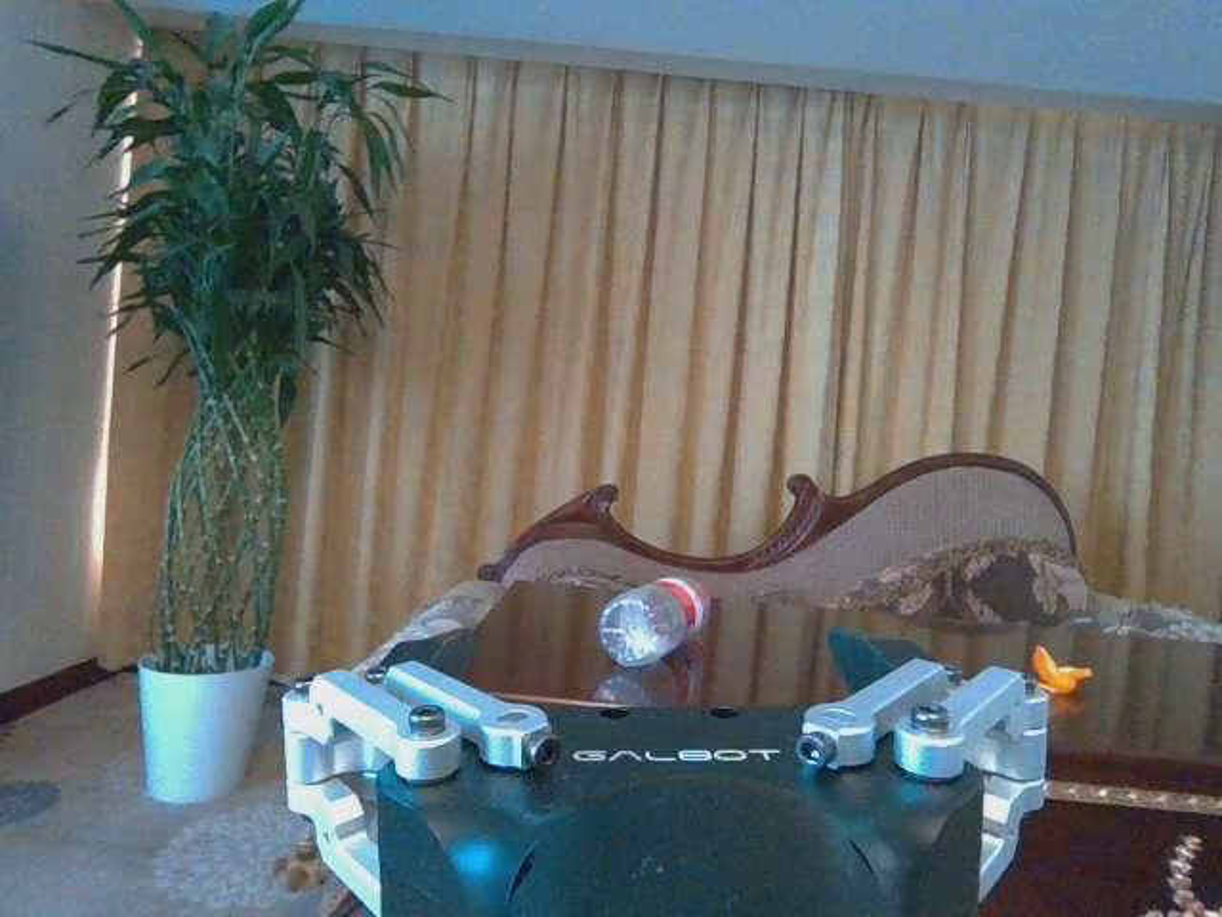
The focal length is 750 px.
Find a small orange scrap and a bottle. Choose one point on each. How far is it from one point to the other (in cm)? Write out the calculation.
Small orange scrap: pixel (1058, 679), depth ≈ 67.1 cm
Bottle: pixel (655, 616), depth ≈ 63.9 cm
Offset across the image ≈ 37.0 cm
Depth offset = 67.1 - 63.9 = 3.2 cm
Distance = √(offset across the image² + depth offset²) = √(37.0² + 3.2²) = 37.1 cm
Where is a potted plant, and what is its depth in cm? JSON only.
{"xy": [243, 249], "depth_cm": 189.1}
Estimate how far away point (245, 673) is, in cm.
196.5
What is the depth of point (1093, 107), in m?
2.651
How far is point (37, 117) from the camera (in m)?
2.255
